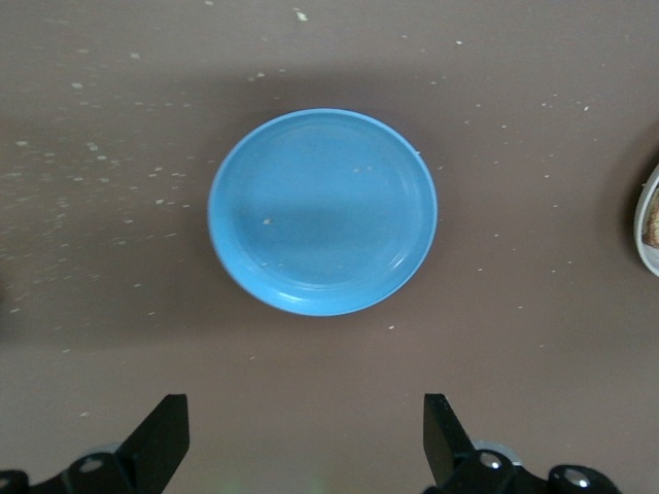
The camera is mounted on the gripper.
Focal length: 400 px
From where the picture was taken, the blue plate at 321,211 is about 363 millimetres away.
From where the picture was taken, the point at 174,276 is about 393 millimetres away.
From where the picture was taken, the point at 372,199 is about 360 millimetres away.
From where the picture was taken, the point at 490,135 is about 346 millimetres away.
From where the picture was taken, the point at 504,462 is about 102 millimetres away.
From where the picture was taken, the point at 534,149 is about 356 millimetres away.
